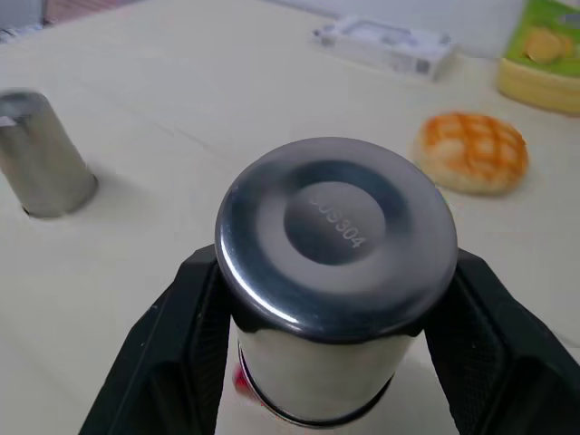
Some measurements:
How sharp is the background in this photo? Blurry and out of focus
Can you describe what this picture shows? Two black gripper fingers are around an upside-down shiny metal cup over a pale tabletop, with another metal cup, a bun-like item with a grid pattern, a white box and a green and yellow item blurred behind it.
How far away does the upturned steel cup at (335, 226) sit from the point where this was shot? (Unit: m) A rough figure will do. 0.07 meters.
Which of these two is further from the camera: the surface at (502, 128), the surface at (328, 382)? The surface at (502, 128).
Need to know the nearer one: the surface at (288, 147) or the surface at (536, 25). The surface at (288, 147).
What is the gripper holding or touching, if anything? An upside-down steel cup
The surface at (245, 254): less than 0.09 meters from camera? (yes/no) Yes.
